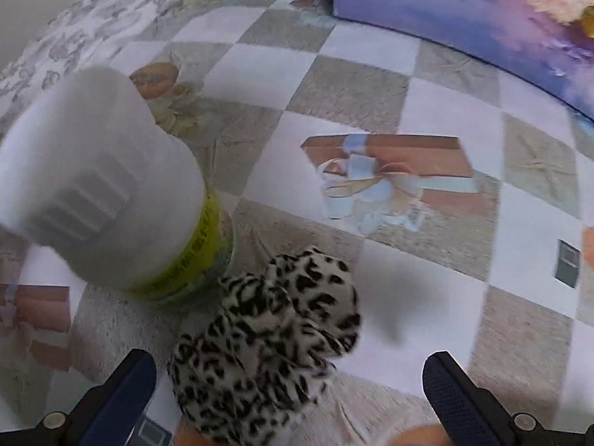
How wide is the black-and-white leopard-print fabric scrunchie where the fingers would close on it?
Somewhere near 4.9 centimetres.
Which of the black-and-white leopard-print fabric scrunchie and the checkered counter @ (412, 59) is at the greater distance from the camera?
The farther one is the checkered counter.
